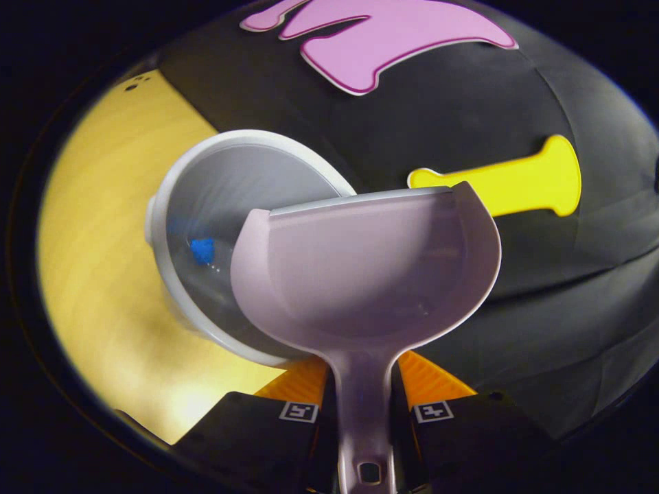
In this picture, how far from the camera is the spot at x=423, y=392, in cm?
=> 7.3cm
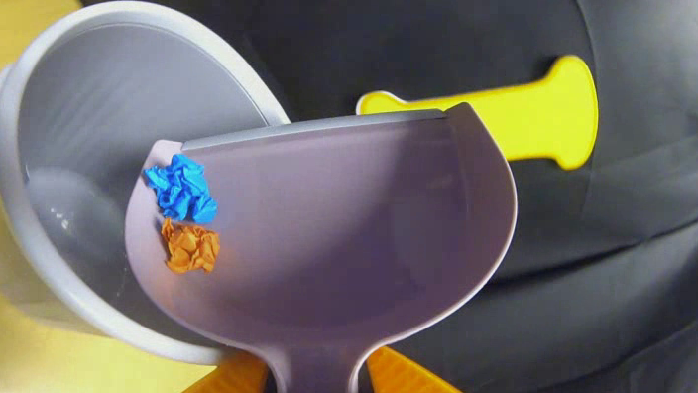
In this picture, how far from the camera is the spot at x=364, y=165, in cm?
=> 18.0cm
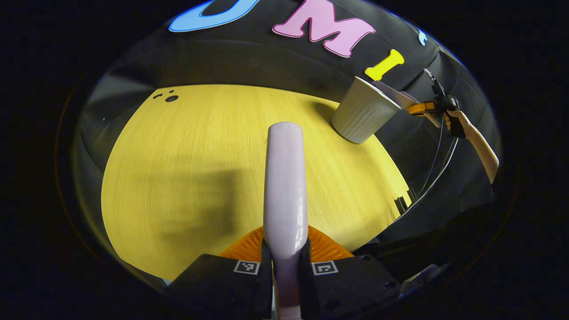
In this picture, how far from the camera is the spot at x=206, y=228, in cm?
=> 18.3cm
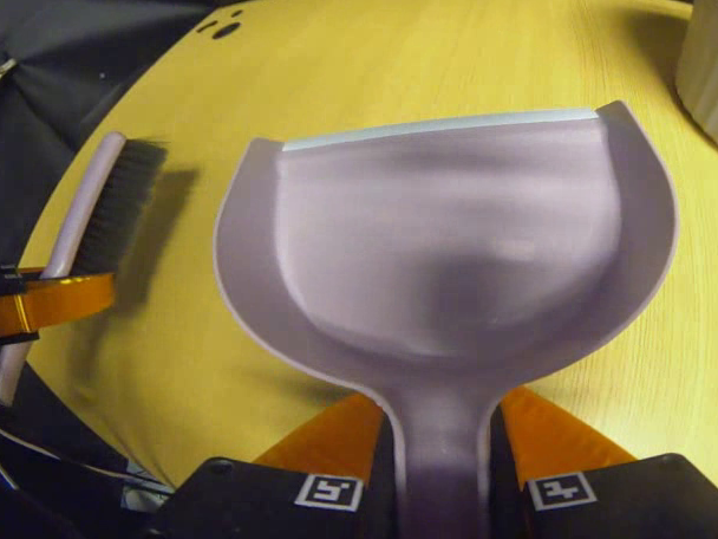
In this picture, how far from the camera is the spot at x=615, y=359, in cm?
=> 14.5cm
